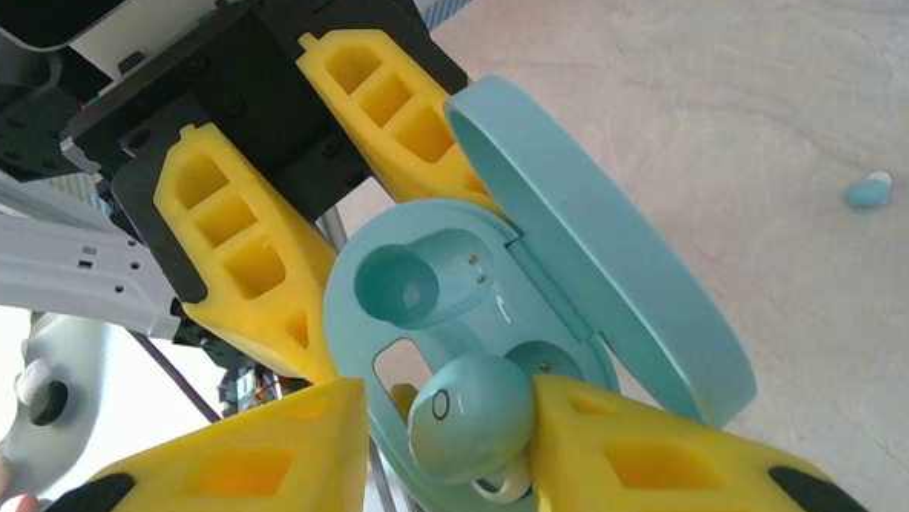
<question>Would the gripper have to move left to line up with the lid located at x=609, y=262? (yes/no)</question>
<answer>no</answer>
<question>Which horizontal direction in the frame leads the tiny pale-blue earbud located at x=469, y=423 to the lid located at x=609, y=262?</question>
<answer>right</answer>
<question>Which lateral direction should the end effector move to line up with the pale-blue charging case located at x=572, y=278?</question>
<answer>right</answer>
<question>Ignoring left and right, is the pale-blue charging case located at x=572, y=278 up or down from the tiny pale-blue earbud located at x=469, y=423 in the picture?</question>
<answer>up</answer>
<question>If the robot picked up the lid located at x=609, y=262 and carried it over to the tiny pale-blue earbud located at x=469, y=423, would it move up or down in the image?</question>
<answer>down</answer>
